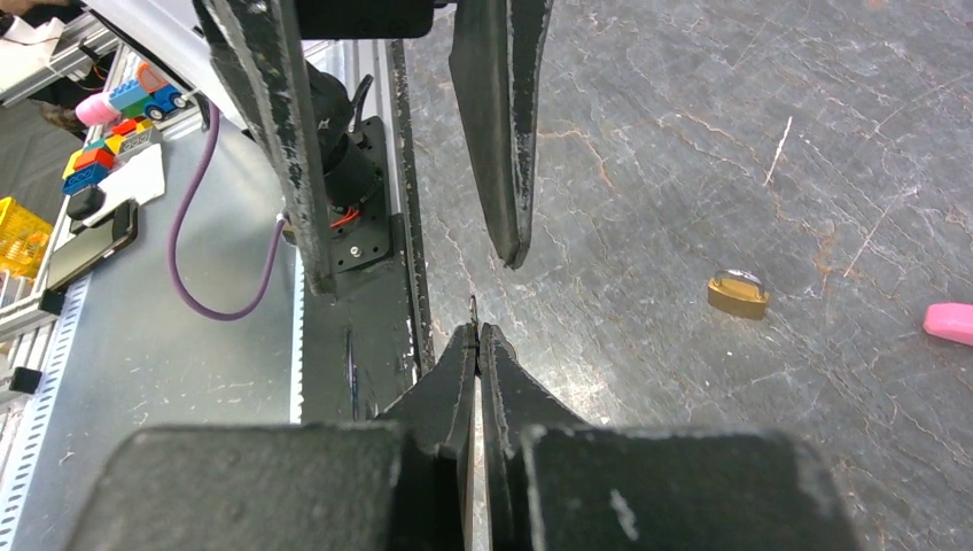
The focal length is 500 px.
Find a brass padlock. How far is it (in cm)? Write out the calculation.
Pixel: (738, 293)
Opposite edges: (733, 314), (744, 271)
Size in pixels = sqrt((744 - 733)^2 + (314 - 271)^2) = 44 px
Physical size ≈ 3.1 cm
Depth = focal length * physical size / size in pixels = 500 * 3.1 / 44 = 35.2 cm
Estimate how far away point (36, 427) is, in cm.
56.9
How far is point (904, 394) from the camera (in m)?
0.293
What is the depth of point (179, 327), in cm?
55.5
